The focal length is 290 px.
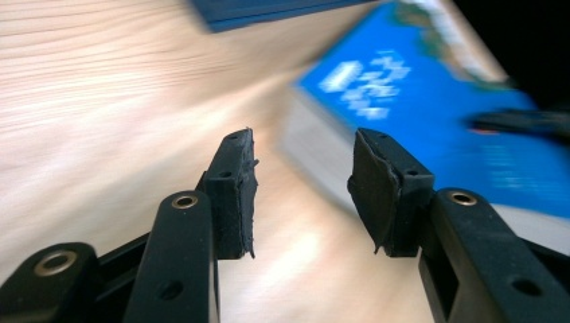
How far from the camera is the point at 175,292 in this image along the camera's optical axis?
48 mm

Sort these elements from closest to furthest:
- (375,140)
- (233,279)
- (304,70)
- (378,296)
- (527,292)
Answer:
(527,292)
(375,140)
(233,279)
(378,296)
(304,70)

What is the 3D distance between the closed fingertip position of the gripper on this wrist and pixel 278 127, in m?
0.069

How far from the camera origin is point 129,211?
0.119 meters

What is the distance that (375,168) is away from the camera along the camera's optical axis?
0.293ft

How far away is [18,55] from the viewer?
0.121 metres

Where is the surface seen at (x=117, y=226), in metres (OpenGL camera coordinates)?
(-0.067, -0.026, -0.116)

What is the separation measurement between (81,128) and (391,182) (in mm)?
125

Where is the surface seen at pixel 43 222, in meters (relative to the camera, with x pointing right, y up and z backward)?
(-0.087, -0.022, -0.105)

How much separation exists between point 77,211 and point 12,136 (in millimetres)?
37

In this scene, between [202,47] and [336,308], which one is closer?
[336,308]

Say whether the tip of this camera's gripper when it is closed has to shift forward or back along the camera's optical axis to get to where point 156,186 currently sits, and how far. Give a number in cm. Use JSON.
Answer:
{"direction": "forward", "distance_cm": 2.0}

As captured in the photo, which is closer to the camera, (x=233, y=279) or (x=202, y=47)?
(x=233, y=279)

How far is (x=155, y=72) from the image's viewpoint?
149 millimetres

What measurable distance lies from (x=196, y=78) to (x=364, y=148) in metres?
0.106

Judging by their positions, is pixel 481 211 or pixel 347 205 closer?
pixel 481 211

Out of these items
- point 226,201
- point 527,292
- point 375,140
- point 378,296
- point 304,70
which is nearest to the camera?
point 527,292

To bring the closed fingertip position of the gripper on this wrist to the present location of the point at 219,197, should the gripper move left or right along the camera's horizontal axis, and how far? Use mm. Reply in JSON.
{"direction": "left", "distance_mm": 21}

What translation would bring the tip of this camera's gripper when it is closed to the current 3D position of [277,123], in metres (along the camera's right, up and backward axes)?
(-0.009, 0.018, -0.067)

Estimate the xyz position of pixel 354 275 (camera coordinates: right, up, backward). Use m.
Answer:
(0.038, -0.063, -0.161)

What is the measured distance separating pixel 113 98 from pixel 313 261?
0.126 meters

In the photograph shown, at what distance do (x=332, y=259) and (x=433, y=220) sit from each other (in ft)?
0.307

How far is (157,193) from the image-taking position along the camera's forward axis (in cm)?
12.8

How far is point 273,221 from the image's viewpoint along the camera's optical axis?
149 millimetres

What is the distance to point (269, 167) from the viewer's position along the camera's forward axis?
0.160 m

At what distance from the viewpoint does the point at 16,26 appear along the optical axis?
125mm

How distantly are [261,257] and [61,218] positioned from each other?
82 mm
